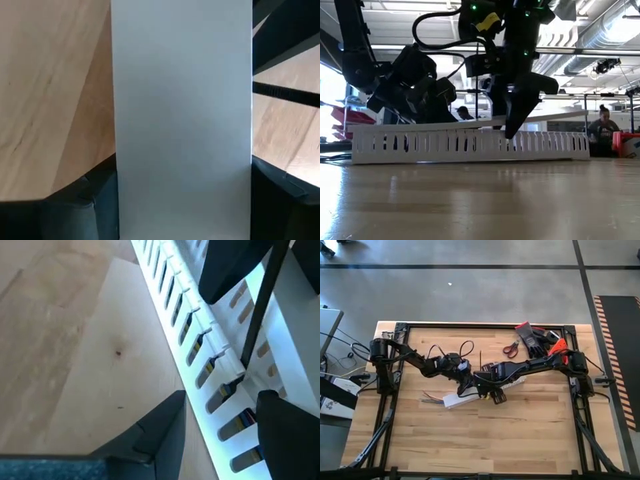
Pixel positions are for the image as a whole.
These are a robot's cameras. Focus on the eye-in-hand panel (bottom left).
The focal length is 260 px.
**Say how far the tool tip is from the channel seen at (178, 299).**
Looks like 5.3 centimetres.

